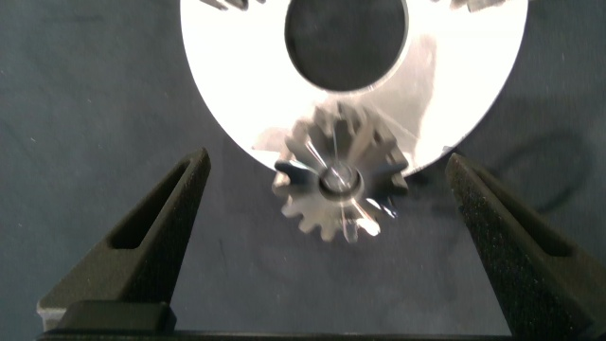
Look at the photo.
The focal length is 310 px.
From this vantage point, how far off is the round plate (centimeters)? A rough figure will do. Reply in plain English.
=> The depth is 13cm.
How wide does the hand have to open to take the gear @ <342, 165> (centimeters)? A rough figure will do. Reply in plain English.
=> Something like 4cm.
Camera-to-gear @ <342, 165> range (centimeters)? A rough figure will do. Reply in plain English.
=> Around 10cm.
